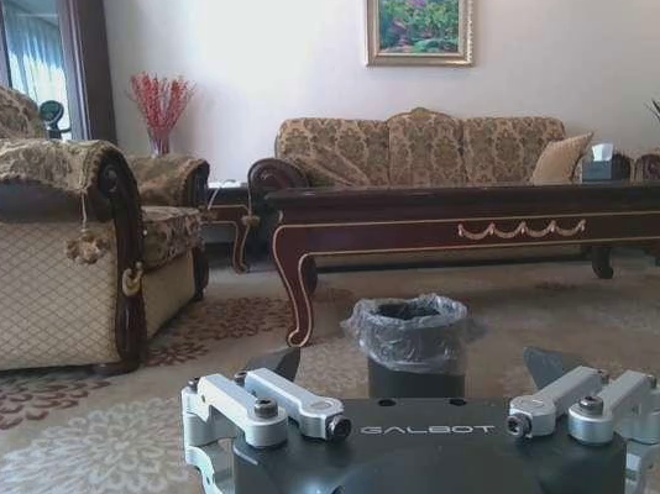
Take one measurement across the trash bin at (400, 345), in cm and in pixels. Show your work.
Real size ~ 22.3 cm
Edge pixels: (360, 345), (465, 345)
Apparent size = 465 - 360 = 105 px
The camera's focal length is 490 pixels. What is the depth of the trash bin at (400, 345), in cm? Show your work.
Depth = focal length * real size / apparent size = 490 * 22.3 / 105 = 104.1 cm
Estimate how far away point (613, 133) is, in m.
3.870
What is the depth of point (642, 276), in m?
2.555
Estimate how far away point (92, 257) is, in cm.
119.1
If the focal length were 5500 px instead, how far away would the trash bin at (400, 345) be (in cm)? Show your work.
Depth = focal length * real size / apparent size = 5500 * 22.3 / 105 = 1168.1 cm
